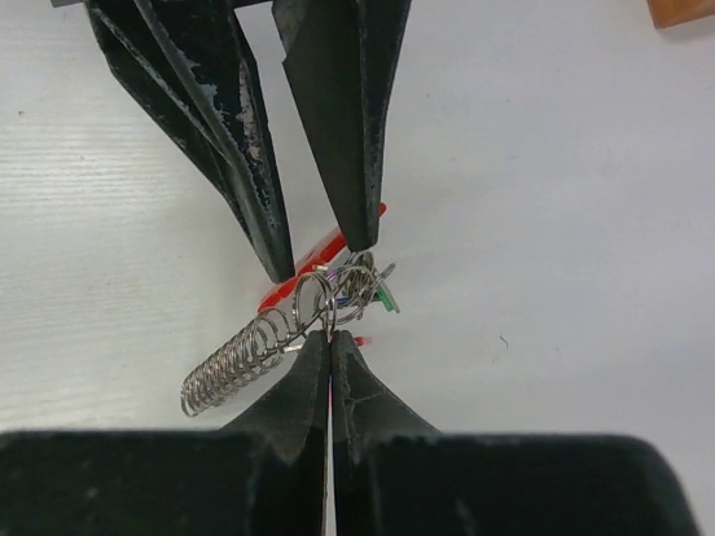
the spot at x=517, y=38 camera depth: 0.345 m
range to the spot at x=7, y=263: 0.256 m
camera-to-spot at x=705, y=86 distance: 0.389 m
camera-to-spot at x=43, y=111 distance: 0.263 m
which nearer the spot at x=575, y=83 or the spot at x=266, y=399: The spot at x=266, y=399
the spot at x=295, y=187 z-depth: 0.299 m
